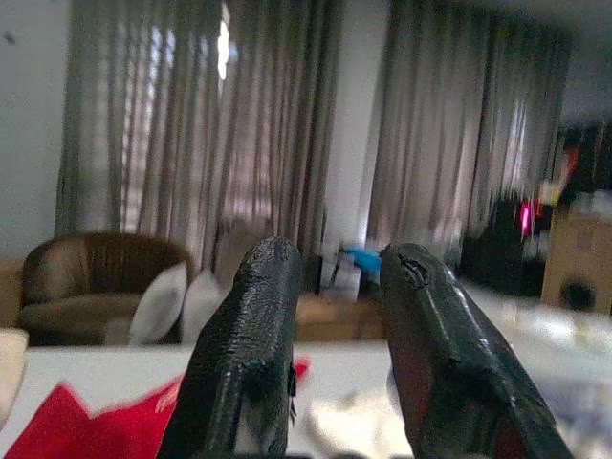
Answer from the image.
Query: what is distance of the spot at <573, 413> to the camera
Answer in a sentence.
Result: It's 15.2 inches away.
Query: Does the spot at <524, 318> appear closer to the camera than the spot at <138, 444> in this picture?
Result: nope
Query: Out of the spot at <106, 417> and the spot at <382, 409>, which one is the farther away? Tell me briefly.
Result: Probably the spot at <382, 409>.
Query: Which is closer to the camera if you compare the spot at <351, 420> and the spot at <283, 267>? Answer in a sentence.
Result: It looks like the spot at <283, 267> is nearer.
